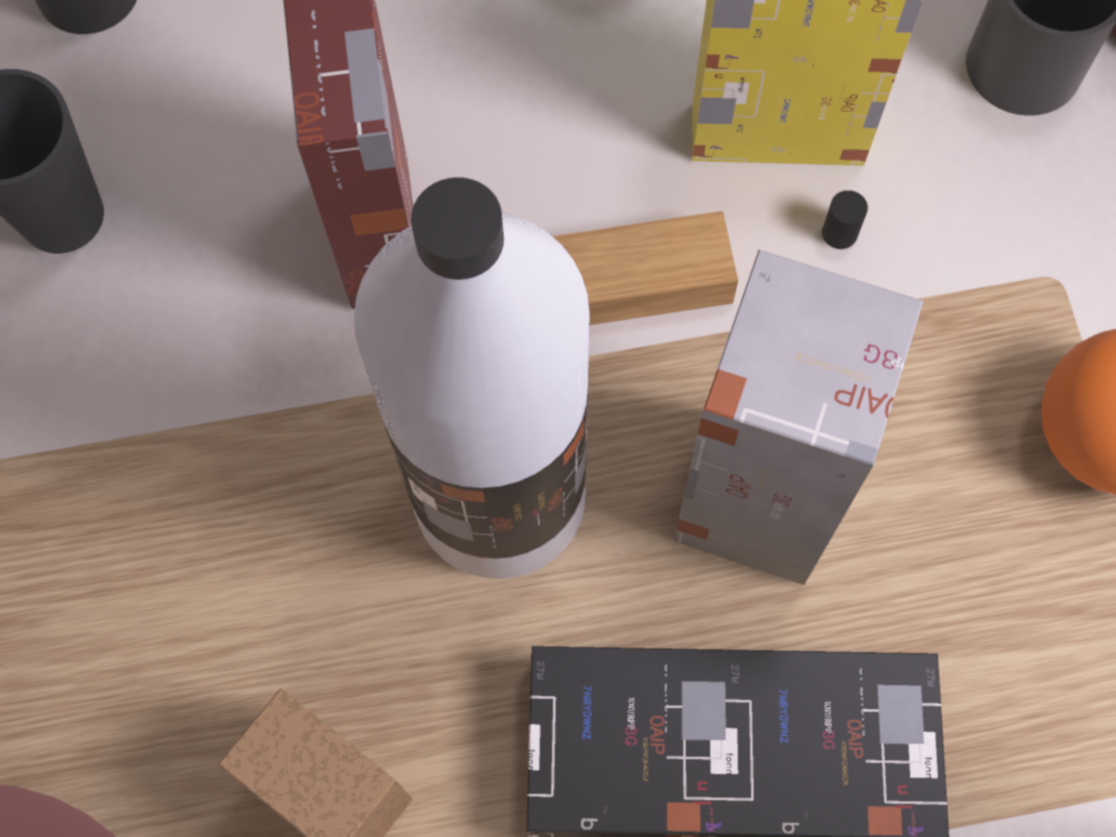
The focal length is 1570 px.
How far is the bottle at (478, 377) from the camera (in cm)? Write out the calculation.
True span ≈ 8.5 cm
Opposite edges: (368, 377), (587, 377)
Span in the image = 587 − 368 = 219 px
Depth = focal length × true span ÷ span in the image = 1570 × 8.5 ÷ 219 = 60.9 cm
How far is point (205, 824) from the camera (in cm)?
75.1
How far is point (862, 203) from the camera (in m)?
0.82
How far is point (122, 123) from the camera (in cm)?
88.2
